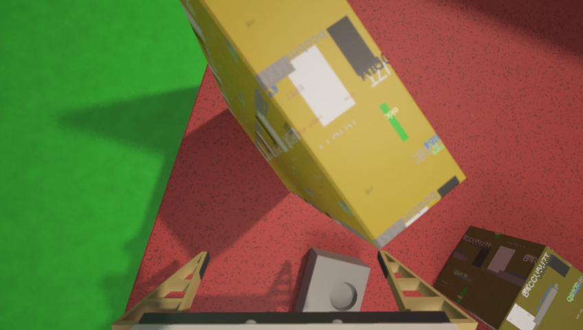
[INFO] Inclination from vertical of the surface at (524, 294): 89 deg
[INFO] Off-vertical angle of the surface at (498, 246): 0 deg
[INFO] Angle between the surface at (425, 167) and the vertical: 90 deg
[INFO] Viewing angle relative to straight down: 8 deg
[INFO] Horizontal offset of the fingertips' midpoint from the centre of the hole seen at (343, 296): 8.4 cm
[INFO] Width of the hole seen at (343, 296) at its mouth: 2.6 cm
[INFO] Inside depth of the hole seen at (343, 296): 0.6 cm
